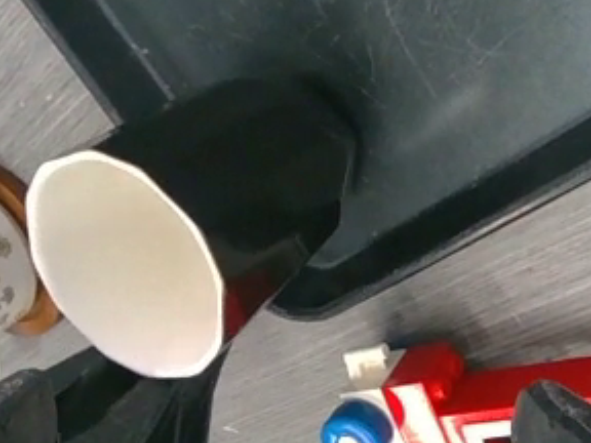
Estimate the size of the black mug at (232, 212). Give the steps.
True size ≈ 12.5 cm
Edges: (56, 301), (353, 152)
Apparent size = √((353 - 56)² + (301 - 152)²) = 332 px
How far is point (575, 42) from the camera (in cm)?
29.2
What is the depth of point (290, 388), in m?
0.45
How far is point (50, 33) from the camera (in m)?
0.38
